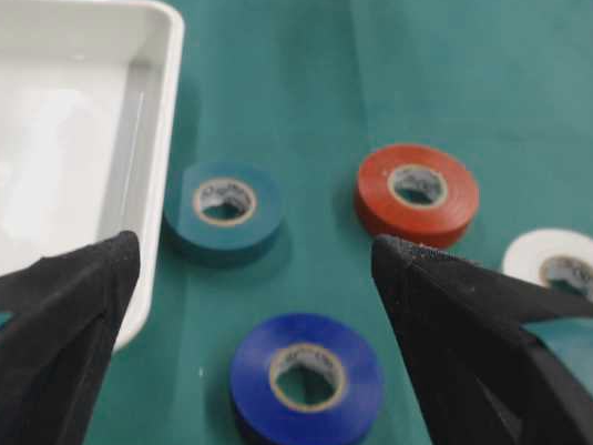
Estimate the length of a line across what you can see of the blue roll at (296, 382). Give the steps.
Actual size ≈ 7.3 cm
Endpoints: (229, 382), (381, 382)
Apparent size = 381 - 229 = 152 px
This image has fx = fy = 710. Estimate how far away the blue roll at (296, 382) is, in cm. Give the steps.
Depth = focal length * actual size / apparent size = 710 * 7.3 / 152 = 34.1 cm
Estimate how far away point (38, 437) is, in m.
0.126
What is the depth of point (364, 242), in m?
0.423
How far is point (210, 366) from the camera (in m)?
0.361
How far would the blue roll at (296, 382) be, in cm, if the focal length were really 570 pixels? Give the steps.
Depth = focal length * actual size / apparent size = 570 * 7.3 / 152 = 27.4 cm
